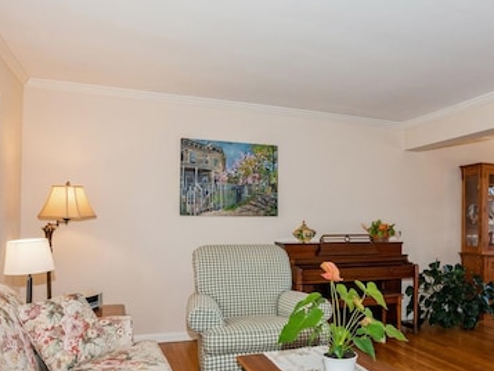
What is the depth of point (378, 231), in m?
4.867
